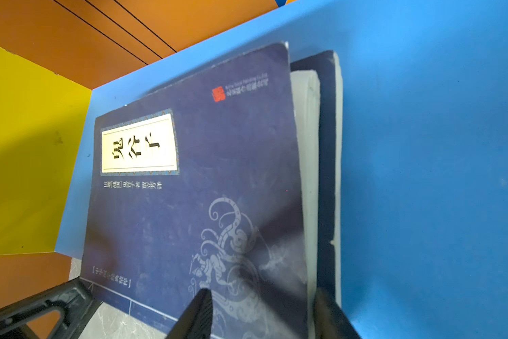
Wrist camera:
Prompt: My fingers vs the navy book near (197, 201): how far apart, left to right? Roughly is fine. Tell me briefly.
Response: 3 centimetres left or so.

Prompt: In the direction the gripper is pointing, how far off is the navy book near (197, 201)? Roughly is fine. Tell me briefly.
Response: 4 centimetres along the approach axis.

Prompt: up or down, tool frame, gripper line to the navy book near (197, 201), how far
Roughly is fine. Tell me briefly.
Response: Just 2 centimetres up.

